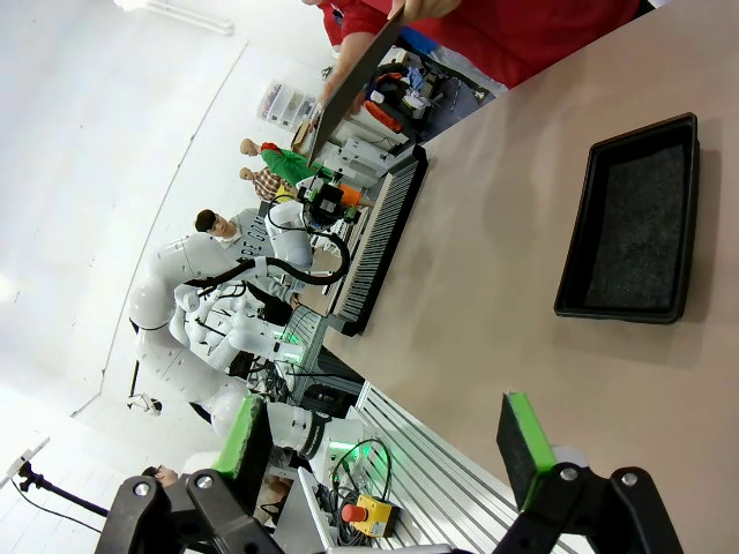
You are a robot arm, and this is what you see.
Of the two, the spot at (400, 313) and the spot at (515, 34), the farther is the spot at (400, 313).
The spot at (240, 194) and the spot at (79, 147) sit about 2.40 meters from each other.
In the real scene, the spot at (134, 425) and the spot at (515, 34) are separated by 5.28 meters, point to point.
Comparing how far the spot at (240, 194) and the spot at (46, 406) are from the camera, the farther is the spot at (240, 194).
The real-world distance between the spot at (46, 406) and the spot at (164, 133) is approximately 3.70 meters.
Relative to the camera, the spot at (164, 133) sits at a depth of 4.73 meters.
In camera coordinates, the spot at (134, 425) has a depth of 4.28 meters.
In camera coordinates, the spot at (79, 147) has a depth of 4.30 meters.
